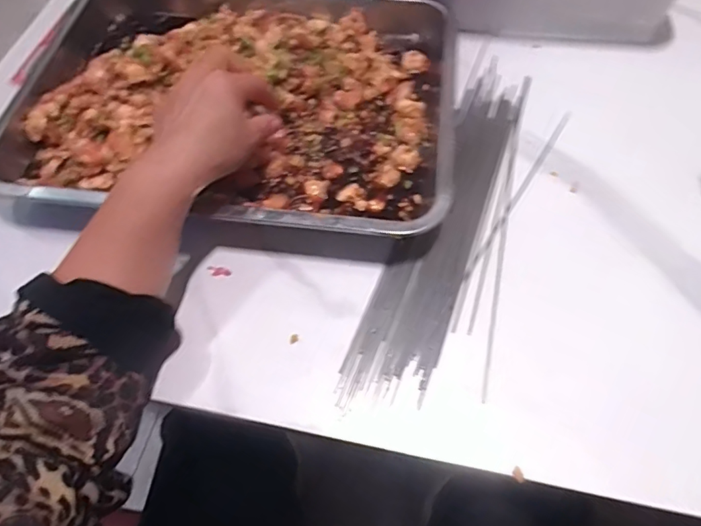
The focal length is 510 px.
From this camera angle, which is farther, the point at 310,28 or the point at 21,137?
the point at 310,28

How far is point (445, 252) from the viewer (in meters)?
0.418

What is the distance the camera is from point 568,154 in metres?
0.467

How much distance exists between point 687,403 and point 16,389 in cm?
46.1

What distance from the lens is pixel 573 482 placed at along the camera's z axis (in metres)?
0.342

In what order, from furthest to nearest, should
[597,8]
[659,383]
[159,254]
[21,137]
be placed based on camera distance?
[597,8] > [21,137] > [659,383] > [159,254]

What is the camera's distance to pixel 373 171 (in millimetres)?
445

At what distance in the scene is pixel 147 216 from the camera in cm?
33.8

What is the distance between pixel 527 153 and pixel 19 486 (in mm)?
448

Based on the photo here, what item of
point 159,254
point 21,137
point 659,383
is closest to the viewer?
point 159,254

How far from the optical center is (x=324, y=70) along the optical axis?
0.485 m

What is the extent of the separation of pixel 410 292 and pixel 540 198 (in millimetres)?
152

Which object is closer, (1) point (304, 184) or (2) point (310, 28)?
(1) point (304, 184)

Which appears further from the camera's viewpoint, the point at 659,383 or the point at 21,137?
the point at 21,137

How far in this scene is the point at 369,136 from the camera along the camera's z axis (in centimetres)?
46.4

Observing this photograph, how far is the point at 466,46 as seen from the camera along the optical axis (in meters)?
0.536

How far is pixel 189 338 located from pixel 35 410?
11.1cm

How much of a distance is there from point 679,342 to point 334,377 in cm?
27.9

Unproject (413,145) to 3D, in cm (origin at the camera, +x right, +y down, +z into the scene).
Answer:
(5.6, -10.6, 45.6)

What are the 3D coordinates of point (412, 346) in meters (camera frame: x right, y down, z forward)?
(0.046, 0.062, 0.379)

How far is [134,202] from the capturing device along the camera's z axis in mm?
334

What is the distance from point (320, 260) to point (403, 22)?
34.5 cm

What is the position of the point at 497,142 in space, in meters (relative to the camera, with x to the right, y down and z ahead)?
(0.138, -0.113, 0.474)
